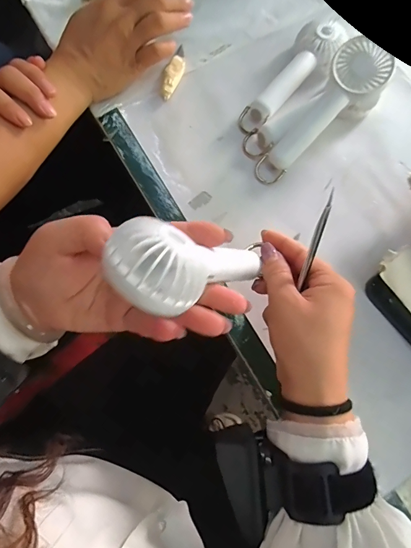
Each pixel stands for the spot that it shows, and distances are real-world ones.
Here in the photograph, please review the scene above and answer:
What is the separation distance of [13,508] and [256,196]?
31.4 cm

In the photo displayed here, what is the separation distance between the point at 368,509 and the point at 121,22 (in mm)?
461

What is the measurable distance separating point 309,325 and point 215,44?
36.0cm

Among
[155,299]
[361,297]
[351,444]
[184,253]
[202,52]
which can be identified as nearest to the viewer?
[155,299]

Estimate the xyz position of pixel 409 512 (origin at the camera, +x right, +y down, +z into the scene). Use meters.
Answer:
(0.167, 0.196, 0.300)

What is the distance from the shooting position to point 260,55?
42.7 cm

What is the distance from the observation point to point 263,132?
1.242 ft

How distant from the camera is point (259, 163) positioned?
14.96 inches

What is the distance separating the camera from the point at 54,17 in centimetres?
43.5

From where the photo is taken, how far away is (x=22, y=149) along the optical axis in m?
0.335

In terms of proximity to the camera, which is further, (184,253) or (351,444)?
(351,444)

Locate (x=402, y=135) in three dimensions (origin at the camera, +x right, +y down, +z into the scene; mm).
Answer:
(216, -152, 400)

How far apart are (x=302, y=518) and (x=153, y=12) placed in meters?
0.455

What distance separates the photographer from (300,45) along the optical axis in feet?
1.333

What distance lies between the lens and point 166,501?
29.1cm

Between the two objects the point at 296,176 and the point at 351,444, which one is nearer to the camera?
the point at 351,444

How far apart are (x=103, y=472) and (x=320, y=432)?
0.173m

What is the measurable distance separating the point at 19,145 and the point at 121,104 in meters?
0.126

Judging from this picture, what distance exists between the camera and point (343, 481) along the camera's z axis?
224 mm

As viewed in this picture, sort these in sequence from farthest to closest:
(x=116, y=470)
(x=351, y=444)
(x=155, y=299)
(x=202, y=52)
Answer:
(x=202, y=52)
(x=116, y=470)
(x=351, y=444)
(x=155, y=299)

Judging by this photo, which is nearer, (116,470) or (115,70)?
(116,470)

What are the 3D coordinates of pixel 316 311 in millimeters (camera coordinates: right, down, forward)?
(75, 25, 247)

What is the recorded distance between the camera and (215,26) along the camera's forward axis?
0.433m
